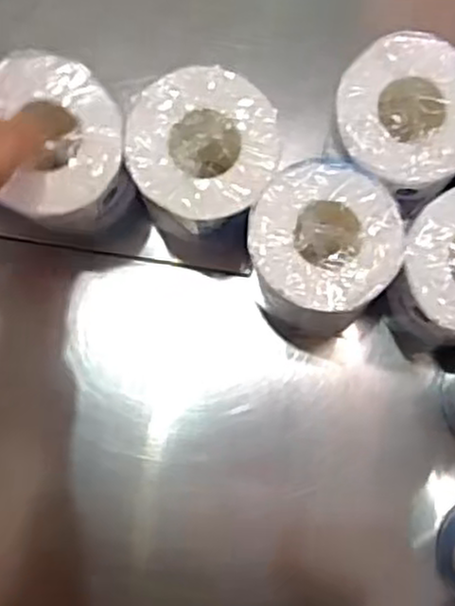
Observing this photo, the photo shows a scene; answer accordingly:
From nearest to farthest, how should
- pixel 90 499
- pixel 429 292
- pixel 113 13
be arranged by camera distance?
1. pixel 429 292
2. pixel 90 499
3. pixel 113 13

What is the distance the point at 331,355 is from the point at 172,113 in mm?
212

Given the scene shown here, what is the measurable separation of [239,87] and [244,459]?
271 millimetres

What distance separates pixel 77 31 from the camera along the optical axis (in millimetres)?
693

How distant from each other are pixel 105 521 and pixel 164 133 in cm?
28.7

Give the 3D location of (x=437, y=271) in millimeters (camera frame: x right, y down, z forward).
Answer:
(131, -19, 458)

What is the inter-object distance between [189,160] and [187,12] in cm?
30.1

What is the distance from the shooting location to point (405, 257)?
0.460 metres

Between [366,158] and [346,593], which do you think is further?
[346,593]

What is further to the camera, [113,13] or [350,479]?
[113,13]

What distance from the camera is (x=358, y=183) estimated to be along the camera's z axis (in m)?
0.473

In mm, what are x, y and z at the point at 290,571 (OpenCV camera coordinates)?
(50, 214, 572)

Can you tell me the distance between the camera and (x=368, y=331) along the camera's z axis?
562 millimetres

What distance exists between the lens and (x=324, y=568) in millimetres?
574

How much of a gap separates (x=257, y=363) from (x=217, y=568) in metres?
0.164

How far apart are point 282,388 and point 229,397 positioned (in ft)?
0.137

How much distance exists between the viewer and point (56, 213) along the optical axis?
0.482m

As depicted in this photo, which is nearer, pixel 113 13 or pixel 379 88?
pixel 379 88

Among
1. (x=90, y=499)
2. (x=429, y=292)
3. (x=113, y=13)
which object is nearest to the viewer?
(x=429, y=292)

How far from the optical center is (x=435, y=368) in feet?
1.822

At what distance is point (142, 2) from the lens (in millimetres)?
710

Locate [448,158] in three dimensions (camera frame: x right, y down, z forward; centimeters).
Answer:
(13.8, -9.0, 46.5)

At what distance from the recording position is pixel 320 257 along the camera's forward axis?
0.463 meters
